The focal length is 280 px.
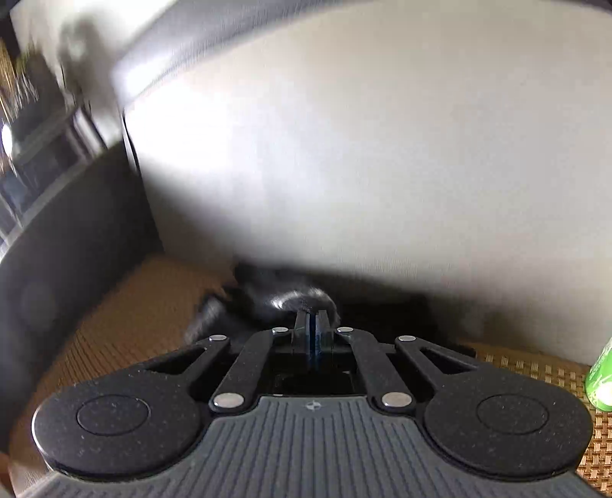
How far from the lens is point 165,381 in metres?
0.060

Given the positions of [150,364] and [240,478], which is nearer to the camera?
[240,478]

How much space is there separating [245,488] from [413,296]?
0.263 meters

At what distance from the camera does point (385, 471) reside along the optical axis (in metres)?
0.037

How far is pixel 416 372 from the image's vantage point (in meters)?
0.069

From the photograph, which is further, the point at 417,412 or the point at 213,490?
the point at 417,412

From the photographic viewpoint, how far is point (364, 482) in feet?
0.118

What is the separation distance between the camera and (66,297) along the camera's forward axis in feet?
1.386

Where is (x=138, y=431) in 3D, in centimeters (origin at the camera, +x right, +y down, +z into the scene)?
(-3.4, 3.6, 4.2)

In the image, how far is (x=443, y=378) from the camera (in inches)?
2.43

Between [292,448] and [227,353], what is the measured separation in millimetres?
43

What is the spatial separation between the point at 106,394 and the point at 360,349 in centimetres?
7.3

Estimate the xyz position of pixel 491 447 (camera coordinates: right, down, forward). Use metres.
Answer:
(0.036, 0.037, 0.036)

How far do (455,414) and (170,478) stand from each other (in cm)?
5.8

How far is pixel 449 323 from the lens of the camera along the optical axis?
25.8 centimetres

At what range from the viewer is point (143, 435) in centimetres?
4.1

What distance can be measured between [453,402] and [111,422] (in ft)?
0.248

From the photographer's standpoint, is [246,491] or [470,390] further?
[470,390]

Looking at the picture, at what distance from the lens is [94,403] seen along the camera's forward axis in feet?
0.148

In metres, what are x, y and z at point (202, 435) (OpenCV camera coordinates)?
(-0.021, 0.036, 0.046)
